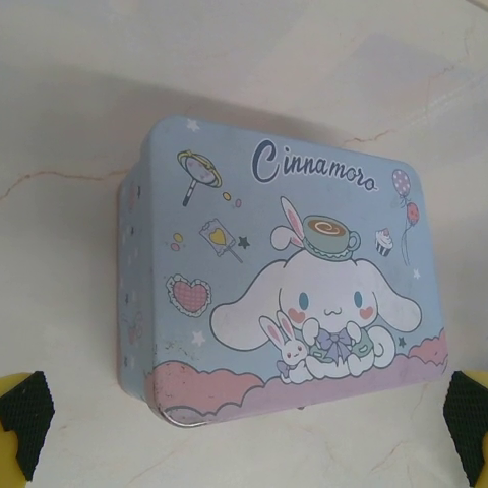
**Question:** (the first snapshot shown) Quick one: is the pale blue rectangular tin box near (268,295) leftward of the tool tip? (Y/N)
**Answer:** N.

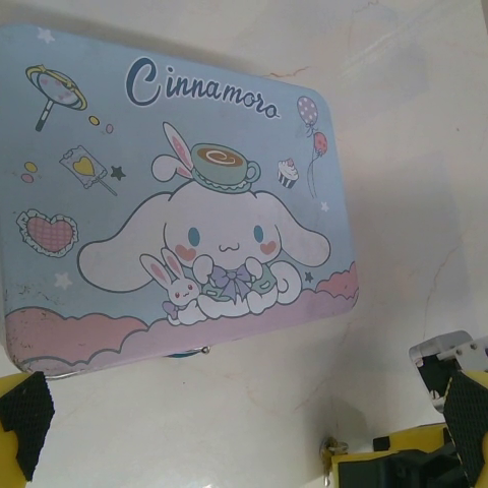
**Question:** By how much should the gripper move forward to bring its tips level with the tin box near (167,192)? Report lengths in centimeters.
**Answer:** Around 9.1 cm to go.

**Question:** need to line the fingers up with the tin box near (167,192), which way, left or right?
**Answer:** Pretty sure it's left.

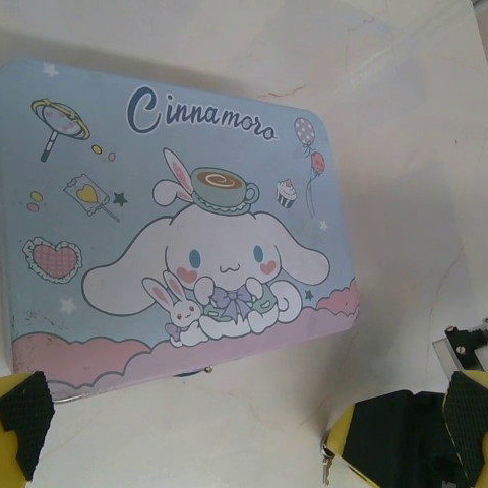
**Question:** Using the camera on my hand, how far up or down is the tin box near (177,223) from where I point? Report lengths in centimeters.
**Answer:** Just 0.4 cm up.

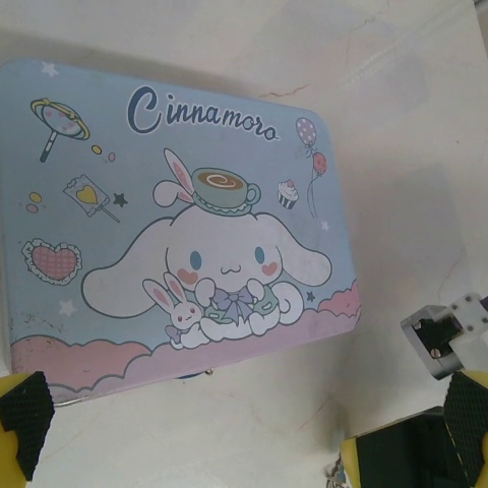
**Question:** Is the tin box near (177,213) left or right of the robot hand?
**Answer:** Should be left.

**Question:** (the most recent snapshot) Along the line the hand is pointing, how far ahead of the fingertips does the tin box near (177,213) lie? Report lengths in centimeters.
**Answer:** 9.2 cm forward.

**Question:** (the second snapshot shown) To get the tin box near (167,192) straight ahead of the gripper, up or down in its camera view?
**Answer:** I'd say up.

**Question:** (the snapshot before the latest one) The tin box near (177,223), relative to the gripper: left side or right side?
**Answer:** Left, I think.

